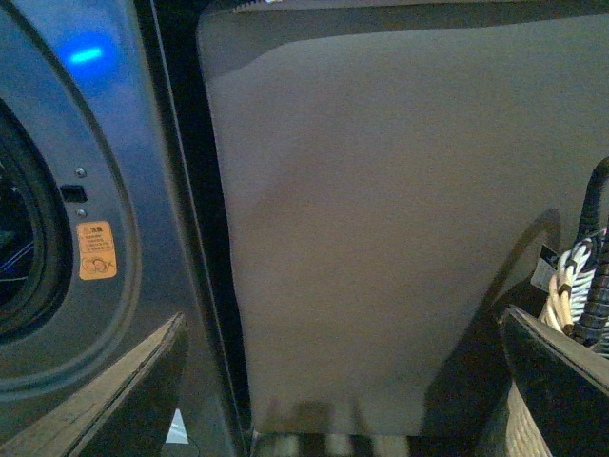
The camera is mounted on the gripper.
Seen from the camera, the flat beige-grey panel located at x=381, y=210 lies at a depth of 33.1 centimeters.
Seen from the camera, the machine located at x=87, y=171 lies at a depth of 30.1 centimeters.
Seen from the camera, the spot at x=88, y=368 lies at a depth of 41.6 centimeters.
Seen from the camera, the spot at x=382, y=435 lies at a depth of 51.8 centimeters.
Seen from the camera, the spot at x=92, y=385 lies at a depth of 7.2 centimeters.
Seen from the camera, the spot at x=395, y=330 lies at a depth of 40.8 centimeters.
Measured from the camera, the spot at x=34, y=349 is 41.3 centimeters away.
